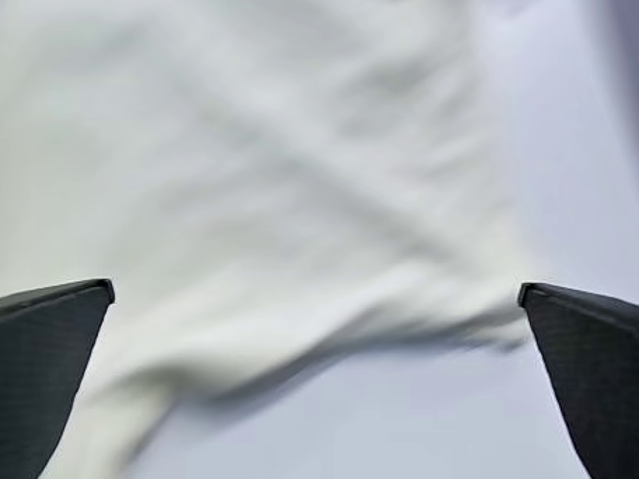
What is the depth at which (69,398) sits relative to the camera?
0.082 meters

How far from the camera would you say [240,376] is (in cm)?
17.8

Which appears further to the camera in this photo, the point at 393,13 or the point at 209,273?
the point at 393,13

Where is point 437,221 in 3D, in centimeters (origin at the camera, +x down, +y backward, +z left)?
(-1.1, -27.8, -7.7)

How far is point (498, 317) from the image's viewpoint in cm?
28.2

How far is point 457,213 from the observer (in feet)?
0.957

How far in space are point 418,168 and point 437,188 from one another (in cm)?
2.0

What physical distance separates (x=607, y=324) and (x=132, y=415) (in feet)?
0.515

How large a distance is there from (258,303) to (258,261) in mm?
20

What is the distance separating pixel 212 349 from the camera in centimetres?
17.5

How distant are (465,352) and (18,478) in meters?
0.236

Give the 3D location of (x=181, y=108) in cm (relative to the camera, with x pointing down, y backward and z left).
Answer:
(-6.2, -20.6, 6.5)

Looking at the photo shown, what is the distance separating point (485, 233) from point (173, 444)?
0.240 meters

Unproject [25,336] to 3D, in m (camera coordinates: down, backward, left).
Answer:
(0.016, -0.068, 0.048)

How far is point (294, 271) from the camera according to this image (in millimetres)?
208

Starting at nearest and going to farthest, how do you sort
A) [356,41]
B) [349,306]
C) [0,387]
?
[0,387] → [349,306] → [356,41]

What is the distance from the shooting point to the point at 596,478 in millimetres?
70

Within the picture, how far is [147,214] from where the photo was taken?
0.182 meters

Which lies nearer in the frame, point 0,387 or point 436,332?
point 0,387

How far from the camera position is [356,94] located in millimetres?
272

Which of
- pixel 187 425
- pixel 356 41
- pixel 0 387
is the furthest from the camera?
pixel 356 41

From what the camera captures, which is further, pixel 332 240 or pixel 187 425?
pixel 332 240

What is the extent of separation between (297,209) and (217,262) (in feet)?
0.176
